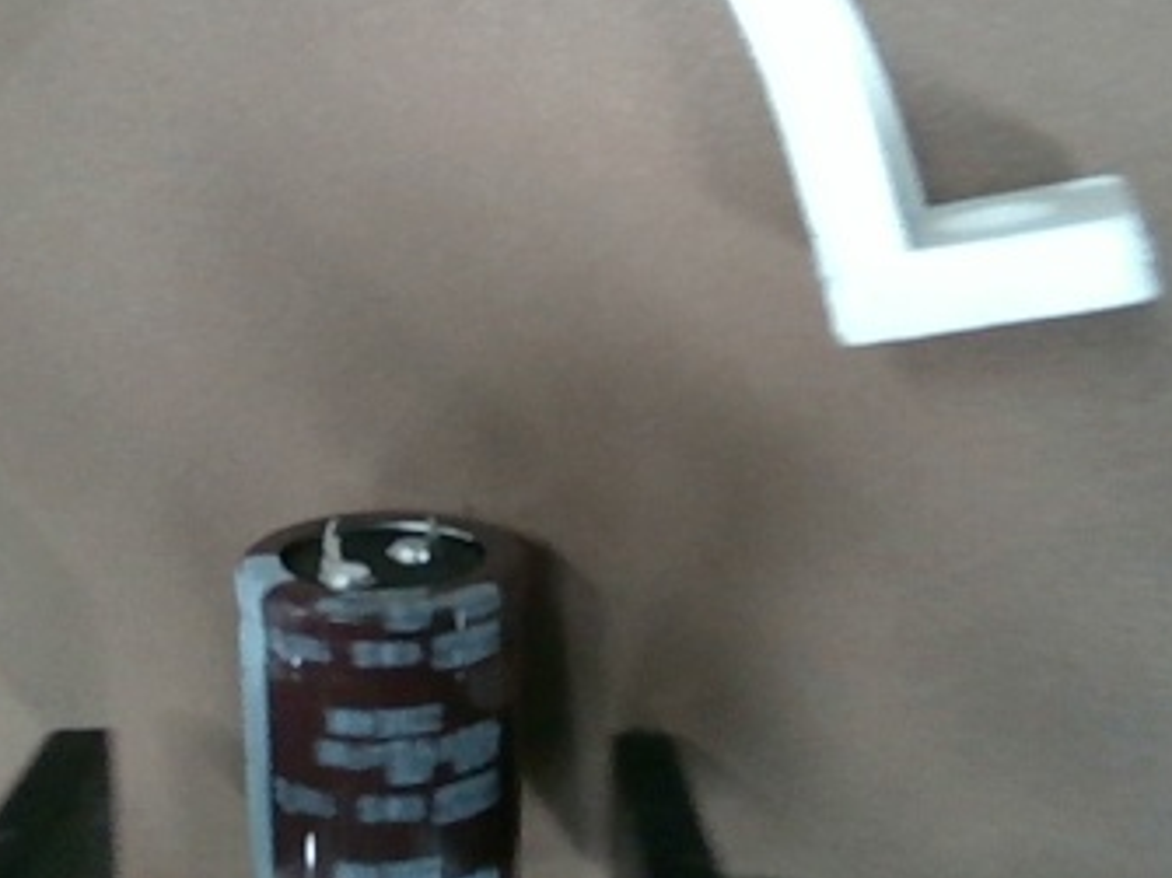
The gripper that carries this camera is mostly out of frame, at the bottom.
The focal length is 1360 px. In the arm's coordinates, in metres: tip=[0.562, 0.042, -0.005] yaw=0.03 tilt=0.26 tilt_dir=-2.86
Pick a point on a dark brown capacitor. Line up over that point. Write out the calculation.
Dark brown capacitor: at (386, 757)
Where the gripper would land: (356, 845)
Gap right in the image ~ 0.013 m
Gap up in the image ~ 0.025 m
Image right, in the arm's axes = (cos(yaw), sin(yaw)) = (cos(0.03), sin(0.03)) = (1.000, 0.030)
Image up, in the arm's axes = (-sin(yaw), cos(yaw)) = (-0.030, 1.000)
Move = gap right * image right + gap up * image up = 0.013 * (1.000, 0.030) + 0.025 * (-0.030, 1.000) = (0.012, 0.025) m
Goal = tip + move = (0.562, 0.042) + (0.012, 0.025) = (0.574, 0.067) m
Distance to move = sqrt(0.012**2 + 0.025**2) = 0.028 m
Lined up already (within 0.02 m)? 0.028 >= 0.02, so no
